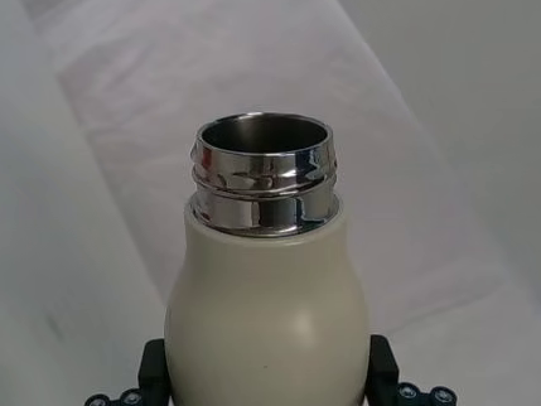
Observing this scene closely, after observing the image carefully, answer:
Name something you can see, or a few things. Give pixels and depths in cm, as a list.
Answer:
- thermos [267,312]: 14.1 cm

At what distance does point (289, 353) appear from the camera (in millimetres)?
143

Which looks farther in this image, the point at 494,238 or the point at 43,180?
the point at 494,238

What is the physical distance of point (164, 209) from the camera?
0.563 m

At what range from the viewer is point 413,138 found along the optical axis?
20.18 inches

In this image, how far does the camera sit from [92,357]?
0.343 metres

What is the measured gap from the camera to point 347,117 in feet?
1.731

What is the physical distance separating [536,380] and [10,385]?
43.5 centimetres

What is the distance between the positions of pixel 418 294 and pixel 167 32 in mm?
410

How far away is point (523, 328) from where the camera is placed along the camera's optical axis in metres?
0.469

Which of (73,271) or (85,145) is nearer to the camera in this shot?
(73,271)

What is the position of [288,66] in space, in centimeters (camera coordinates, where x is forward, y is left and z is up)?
(54.9, -1.9, 15.2)

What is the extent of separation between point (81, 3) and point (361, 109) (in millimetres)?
386

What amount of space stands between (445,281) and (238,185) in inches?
15.85

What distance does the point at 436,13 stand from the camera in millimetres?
774

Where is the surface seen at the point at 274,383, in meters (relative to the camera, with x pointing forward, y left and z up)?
(0.143, -0.001, -0.052)

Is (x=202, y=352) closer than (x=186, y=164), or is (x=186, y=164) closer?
(x=202, y=352)

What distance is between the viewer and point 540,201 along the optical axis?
2.343 feet
